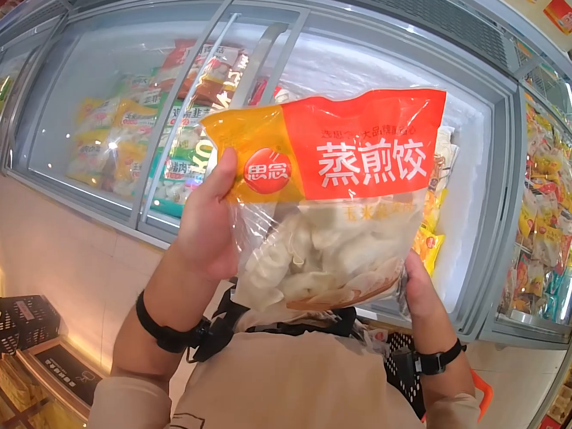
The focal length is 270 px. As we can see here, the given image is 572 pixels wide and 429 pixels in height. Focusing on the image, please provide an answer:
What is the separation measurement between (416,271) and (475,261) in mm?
355

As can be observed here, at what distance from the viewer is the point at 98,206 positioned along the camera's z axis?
543 millimetres

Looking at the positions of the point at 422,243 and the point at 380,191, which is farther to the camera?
the point at 422,243

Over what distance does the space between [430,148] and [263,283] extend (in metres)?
0.21

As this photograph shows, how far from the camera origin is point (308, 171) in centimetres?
23.3

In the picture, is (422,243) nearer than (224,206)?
No

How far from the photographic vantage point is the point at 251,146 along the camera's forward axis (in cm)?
24.8

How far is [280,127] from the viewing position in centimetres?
23.3

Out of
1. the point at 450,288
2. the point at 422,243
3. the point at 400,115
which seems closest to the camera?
the point at 400,115

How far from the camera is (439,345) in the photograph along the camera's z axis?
30.5cm

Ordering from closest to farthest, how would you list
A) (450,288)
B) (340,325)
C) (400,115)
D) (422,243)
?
(400,115)
(340,325)
(450,288)
(422,243)

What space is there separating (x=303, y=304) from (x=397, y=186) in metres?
0.15

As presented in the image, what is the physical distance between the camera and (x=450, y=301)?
563 millimetres

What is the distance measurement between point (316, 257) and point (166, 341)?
19.5 cm

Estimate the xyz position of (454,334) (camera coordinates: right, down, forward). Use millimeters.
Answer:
(254, 175, 310)

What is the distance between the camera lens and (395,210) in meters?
0.23

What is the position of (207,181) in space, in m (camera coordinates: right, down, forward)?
(-0.068, -0.029, 0.224)

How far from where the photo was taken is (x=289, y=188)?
24.0cm

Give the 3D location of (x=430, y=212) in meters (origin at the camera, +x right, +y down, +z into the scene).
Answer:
(0.472, -0.014, 0.785)

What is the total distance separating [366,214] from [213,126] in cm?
17.1

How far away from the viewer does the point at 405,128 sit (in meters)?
0.22

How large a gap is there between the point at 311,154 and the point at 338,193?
0.04m

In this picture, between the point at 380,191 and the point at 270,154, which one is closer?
the point at 380,191
